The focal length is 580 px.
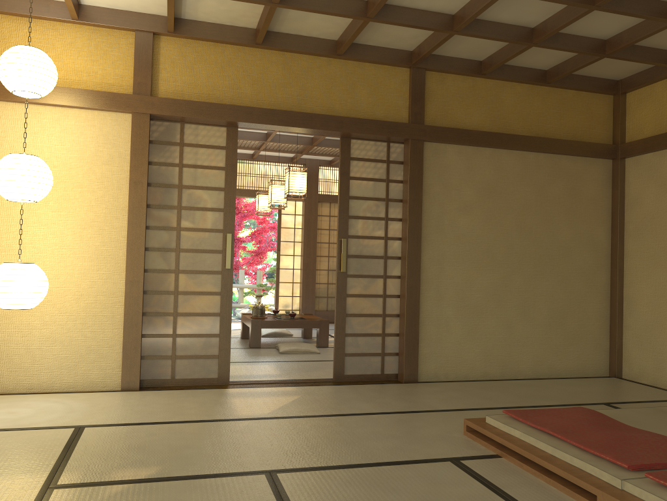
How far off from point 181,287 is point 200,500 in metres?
2.63

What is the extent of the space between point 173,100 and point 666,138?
14.6 ft

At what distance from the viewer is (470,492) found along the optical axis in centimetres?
267

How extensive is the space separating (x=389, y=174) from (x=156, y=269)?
89.2 inches

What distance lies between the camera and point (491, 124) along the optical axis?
561 centimetres

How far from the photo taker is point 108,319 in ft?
15.1

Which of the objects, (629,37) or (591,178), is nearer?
(629,37)

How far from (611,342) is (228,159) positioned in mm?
4228

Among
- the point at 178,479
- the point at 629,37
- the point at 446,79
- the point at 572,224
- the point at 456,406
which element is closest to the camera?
the point at 178,479

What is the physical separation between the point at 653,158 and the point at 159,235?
467 centimetres

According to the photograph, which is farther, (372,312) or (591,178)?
(591,178)

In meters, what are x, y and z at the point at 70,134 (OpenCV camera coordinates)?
(-2.08, -0.91, 4.57)

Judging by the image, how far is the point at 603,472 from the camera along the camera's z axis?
2.60 m

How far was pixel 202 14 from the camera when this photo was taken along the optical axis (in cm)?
467

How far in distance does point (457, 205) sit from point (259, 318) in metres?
3.14

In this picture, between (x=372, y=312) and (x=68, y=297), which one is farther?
(x=372, y=312)

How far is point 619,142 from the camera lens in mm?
5906

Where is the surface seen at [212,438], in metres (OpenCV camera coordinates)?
(-0.71, 1.10, 3.38)

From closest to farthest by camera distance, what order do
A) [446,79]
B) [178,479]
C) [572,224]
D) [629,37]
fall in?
[178,479] < [629,37] < [446,79] < [572,224]

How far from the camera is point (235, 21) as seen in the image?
479 centimetres

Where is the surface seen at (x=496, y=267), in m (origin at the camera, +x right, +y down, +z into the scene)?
(1.57, 0.17, 5.59)

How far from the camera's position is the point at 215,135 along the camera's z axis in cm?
500

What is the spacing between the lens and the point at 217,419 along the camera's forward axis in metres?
3.79
